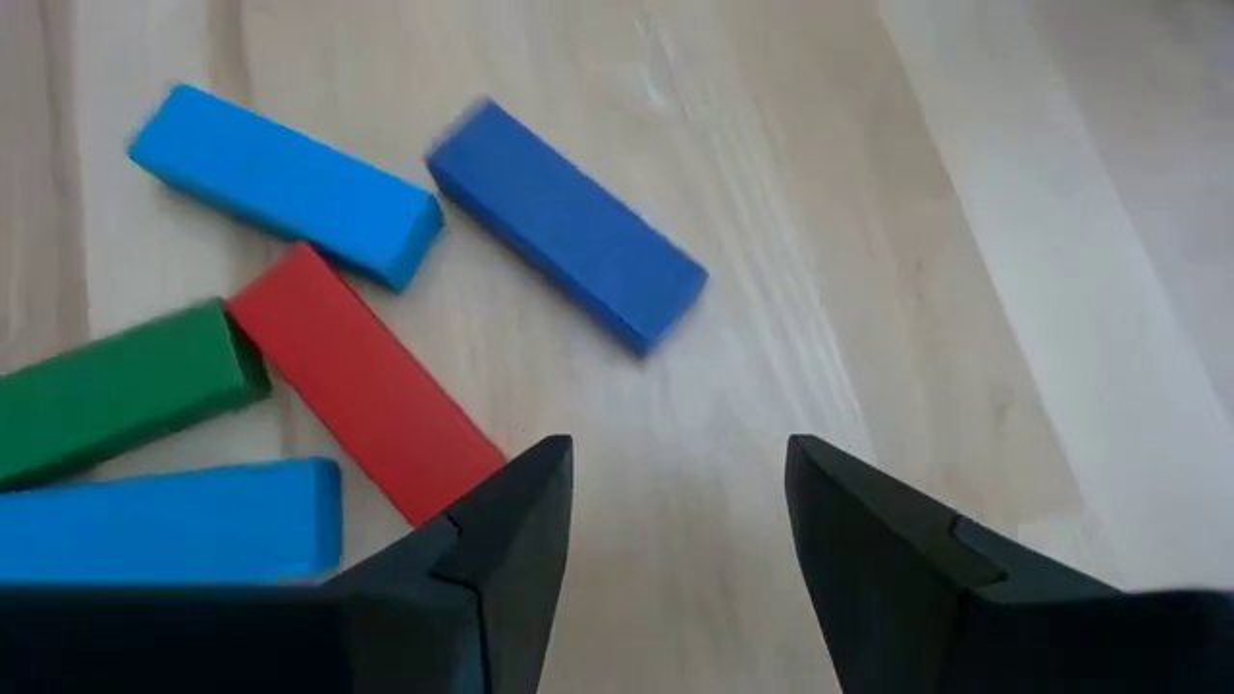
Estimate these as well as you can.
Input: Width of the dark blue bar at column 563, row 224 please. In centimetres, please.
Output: 2.7
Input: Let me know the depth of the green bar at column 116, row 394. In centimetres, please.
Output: 14.0
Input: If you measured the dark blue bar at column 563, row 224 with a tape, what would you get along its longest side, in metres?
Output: 0.076
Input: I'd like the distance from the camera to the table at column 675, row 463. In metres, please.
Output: 0.154
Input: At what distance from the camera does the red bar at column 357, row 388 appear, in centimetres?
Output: 14.3
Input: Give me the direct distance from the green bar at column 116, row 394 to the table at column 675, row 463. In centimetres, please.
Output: 13.0
